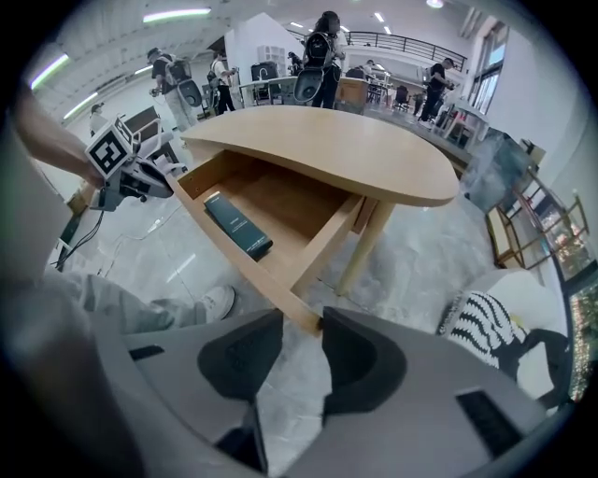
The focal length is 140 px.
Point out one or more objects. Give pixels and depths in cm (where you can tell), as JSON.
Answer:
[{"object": "book", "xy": [237, 226]}, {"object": "table leg", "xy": [369, 244], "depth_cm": 28.4}]

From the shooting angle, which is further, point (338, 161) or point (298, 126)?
point (298, 126)

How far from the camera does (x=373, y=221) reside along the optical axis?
0.241m

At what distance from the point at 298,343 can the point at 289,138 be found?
562 mm

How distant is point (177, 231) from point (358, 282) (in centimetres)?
101.0

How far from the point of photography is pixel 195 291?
1.637 feet

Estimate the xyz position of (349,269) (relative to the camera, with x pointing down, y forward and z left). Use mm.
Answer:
(80, 365, -129)

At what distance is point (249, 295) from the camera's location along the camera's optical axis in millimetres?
499

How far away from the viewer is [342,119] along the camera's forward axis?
0.339 meters

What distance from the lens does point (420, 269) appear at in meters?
0.541

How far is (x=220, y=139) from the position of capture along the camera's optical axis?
0.251 meters

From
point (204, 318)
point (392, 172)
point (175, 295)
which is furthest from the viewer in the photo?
point (175, 295)

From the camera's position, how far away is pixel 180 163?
1028 millimetres

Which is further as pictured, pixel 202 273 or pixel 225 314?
pixel 202 273

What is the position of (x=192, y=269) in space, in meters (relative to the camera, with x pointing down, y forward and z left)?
(0.138, 0.554, 0.513)

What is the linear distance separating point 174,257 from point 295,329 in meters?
0.699

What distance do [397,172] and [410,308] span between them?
56.0 cm

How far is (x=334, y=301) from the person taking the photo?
488 millimetres
